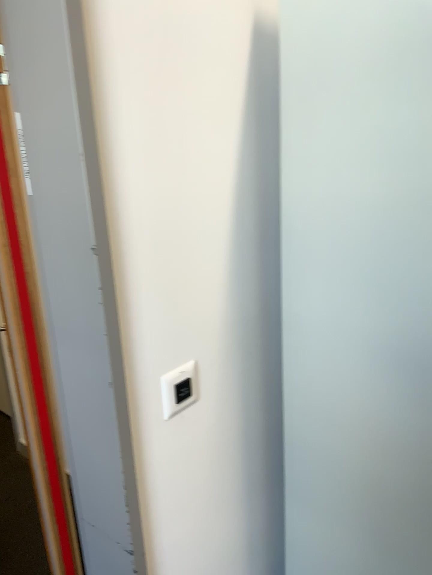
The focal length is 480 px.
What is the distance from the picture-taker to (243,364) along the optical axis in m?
1.09

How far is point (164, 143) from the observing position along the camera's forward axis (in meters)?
0.82

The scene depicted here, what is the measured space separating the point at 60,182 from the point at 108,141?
0.09 metres

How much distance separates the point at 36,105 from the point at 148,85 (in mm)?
179

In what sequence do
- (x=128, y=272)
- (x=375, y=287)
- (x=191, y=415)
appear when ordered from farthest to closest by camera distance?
(x=191, y=415), (x=375, y=287), (x=128, y=272)

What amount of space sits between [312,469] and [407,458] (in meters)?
0.25

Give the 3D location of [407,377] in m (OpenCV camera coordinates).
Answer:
(0.36, 0.18, 0.90)

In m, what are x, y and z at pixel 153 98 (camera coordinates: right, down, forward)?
(-0.10, -0.30, 0.79)

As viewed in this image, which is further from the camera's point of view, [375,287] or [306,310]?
[306,310]

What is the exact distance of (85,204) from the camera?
0.70 m

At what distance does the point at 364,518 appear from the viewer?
104 cm

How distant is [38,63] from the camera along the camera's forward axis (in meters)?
0.69

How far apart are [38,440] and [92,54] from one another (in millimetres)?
776

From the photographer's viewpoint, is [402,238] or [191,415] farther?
[191,415]

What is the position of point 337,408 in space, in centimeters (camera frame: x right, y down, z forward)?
(26, 27, 103)

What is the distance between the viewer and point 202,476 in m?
1.03

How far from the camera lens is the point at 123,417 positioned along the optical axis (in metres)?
0.81

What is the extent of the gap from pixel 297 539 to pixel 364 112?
3.34 ft

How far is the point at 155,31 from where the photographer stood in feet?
2.53

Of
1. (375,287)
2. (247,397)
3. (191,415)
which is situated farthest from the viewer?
(247,397)

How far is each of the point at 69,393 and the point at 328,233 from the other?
574 millimetres

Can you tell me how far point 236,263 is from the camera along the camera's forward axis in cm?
102
